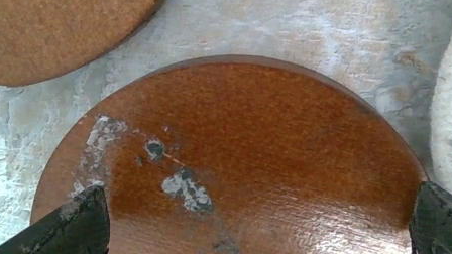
In the gripper's frame, the glossy brown round coaster at x=245, y=159 sits relative to its pointing line, up or down, at 10 millimetres up.
The fingertips would come level with the glossy brown round coaster at x=245, y=159 after a forward move of 6 millimetres.
I need to move sideways to line up with the glossy brown round coaster at x=245, y=159, and the move is 3 millimetres left.
